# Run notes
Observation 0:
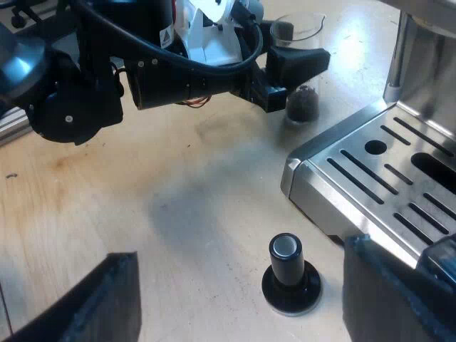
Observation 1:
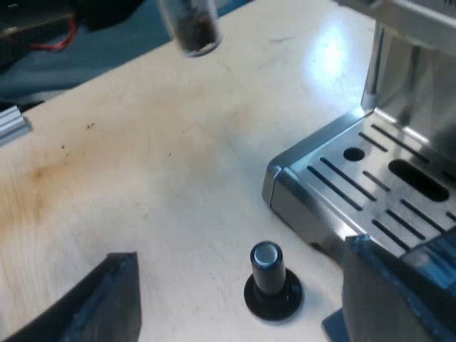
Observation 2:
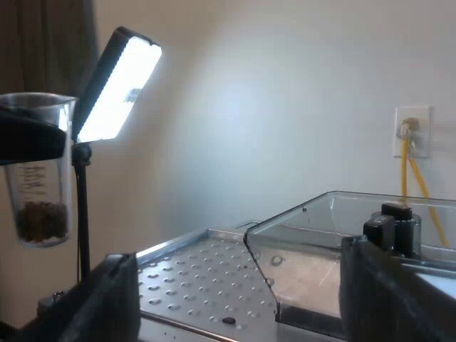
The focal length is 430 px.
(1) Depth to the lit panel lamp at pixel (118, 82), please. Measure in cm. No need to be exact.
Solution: Roughly 93cm from the viewpoint.
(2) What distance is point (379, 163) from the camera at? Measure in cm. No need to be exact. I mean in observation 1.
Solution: Somewhere near 39cm.
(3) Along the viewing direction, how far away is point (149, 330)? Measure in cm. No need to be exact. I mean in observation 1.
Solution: Estimated at 38cm.
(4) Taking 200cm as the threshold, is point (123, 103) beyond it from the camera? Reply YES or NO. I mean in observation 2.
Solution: NO
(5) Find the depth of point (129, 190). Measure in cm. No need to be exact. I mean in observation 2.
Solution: About 162cm.
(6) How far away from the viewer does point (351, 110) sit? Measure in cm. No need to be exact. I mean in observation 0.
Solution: 51cm from the camera.
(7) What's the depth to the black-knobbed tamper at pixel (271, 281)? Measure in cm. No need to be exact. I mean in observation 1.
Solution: That's 34cm.
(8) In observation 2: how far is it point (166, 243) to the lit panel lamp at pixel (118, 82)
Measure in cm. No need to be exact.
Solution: About 59cm apart.
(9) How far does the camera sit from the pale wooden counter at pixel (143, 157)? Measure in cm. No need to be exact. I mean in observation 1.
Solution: Close to 53cm.
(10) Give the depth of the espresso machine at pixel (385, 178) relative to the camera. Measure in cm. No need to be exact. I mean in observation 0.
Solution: The camera is 37cm from the espresso machine at pixel (385, 178).
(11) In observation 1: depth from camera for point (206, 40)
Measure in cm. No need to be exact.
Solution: Around 38cm.
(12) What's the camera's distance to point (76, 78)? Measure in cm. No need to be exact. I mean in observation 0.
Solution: Somewhere near 32cm.
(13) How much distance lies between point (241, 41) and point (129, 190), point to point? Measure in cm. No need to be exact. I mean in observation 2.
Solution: Approximately 69cm.
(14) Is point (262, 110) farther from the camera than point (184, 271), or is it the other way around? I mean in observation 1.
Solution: Point (262, 110) is more distant.
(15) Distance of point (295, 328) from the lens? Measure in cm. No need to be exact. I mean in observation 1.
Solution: 36cm from the camera.
